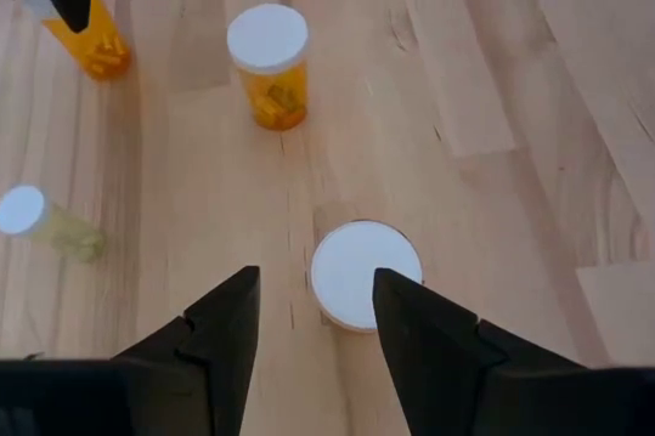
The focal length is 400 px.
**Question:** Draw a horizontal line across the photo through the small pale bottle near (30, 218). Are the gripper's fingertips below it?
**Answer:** yes

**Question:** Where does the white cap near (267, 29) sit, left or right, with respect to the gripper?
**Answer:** left

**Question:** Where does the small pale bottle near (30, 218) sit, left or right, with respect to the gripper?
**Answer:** left

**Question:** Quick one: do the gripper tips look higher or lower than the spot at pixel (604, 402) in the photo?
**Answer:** higher

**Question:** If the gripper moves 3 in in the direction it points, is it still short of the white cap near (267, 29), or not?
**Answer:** yes

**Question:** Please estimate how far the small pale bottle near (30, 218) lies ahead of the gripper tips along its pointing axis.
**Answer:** 8.3 cm

